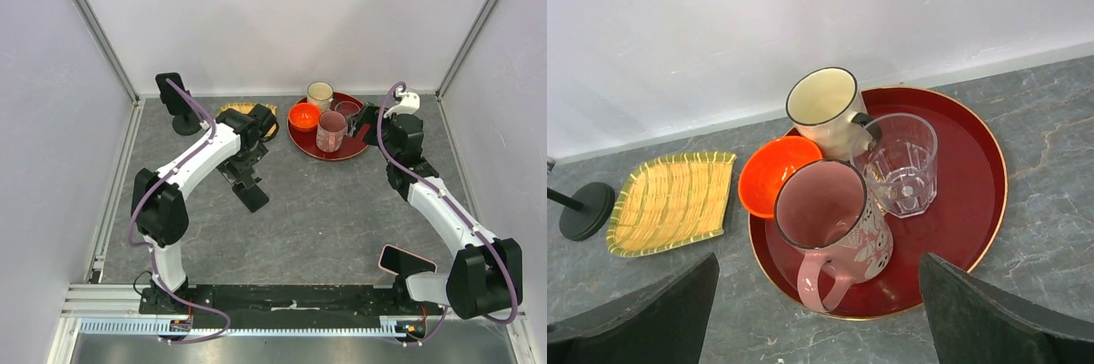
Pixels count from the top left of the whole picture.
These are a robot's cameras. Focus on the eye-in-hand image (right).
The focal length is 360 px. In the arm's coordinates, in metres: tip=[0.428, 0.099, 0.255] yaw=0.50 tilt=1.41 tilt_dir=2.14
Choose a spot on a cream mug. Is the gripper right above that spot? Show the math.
Cream mug: at (823, 107)
Going straight down, the gripper lands at: (910, 351)
Error right in the picture: about -0.061 m
Error up in the picture: about 0.280 m
Picture right, in the arm's axes = (cos(yaw), sin(yaw)) = (cos(0.50), sin(0.50)) = (0.878, 0.479)
Picture up, in the arm's axes = (-sin(yaw), cos(yaw)) = (-0.479, 0.878)
Move = error right * picture right + error up * picture up = -0.061 * (0.878, 0.479) + 0.280 * (-0.479, 0.878) = (-0.188, 0.217) m
Goal = tip + move = (0.428, 0.099) + (-0.188, 0.217) = (0.240, 0.316) m
Distance to move = sqrt((-0.188)^2 + 0.217^2) = 0.287 m
Lined up (within 0.02 m)? 0.287 >= 0.02, so no
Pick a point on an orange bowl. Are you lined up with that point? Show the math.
Orange bowl: at (765, 179)
Going straight down, the gripper lands at: (910, 351)
Error right in the picture: about -0.147 m
Error up in the picture: about 0.206 m
Picture right, in the arm's axes = (cos(yaw), sin(yaw)) = (cos(0.50), sin(0.50)) = (0.878, 0.479)
Picture up, in the arm's axes = (-sin(yaw), cos(yaw)) = (-0.479, 0.878)
Move = error right * picture right + error up * picture up = -0.147 * (0.878, 0.479) + 0.206 * (-0.479, 0.878) = (-0.228, 0.110) m
Goal = tip + move = (0.428, 0.099) + (-0.228, 0.110) = (0.200, 0.209) m
Distance to move = sqrt((-0.228)^2 + 0.110^2) = 0.253 m
Lined up (within 0.02 m)? 0.253 >= 0.02, so no
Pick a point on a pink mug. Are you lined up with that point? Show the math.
Pink mug: at (833, 225)
Going straight down, the gripper lands at: (910, 351)
Error right in the picture: about -0.062 m
Error up in the picture: about 0.131 m
Picture right, in the arm's axes = (cos(yaw), sin(yaw)) = (cos(0.50), sin(0.50)) = (0.878, 0.479)
Picture up, in the arm's axes = (-sin(yaw), cos(yaw)) = (-0.479, 0.878)
Move = error right * picture right + error up * picture up = -0.062 * (0.878, 0.479) + 0.131 * (-0.479, 0.878) = (-0.117, 0.085) m
Goal = tip + move = (0.428, 0.099) + (-0.117, 0.085) = (0.311, 0.184) m
Distance to move = sqrt((-0.117)^2 + 0.085^2) = 0.145 m
Lined up (within 0.02 m)? 0.145 >= 0.02, so no
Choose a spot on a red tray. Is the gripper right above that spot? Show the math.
Red tray: at (979, 202)
Going straight down, the gripper lands at: (910, 351)
Error right in the picture: about 0.091 m
Error up in the picture: about 0.142 m
Picture right, in the arm's axes = (cos(yaw), sin(yaw)) = (cos(0.50), sin(0.50)) = (0.878, 0.479)
Picture up, in the arm's axes = (-sin(yaw), cos(yaw)) = (-0.479, 0.878)
Move = error right * picture right + error up * picture up = 0.091 * (0.878, 0.479) + 0.142 * (-0.479, 0.878) = (0.012, 0.168) m
Goal = tip + move = (0.428, 0.099) + (0.012, 0.168) = (0.440, 0.267) m
Distance to move = sqrt(0.012^2 + 0.168^2) = 0.168 m
Lined up (within 0.02 m)? 0.168 >= 0.02, so no
